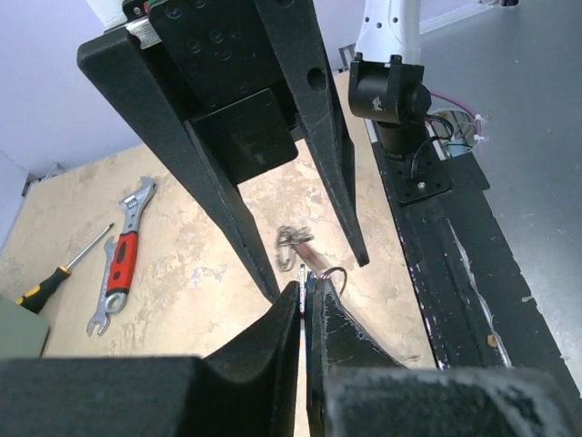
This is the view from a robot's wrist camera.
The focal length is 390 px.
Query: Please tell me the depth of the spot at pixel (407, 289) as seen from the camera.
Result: About 43.7 cm.
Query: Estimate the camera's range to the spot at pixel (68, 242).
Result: Roughly 72.0 cm from the viewpoint.
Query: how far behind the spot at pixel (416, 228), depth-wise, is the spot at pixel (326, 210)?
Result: The spot at pixel (326, 210) sits 7.3 cm further back.
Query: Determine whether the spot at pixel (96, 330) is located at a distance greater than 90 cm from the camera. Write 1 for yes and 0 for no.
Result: 0
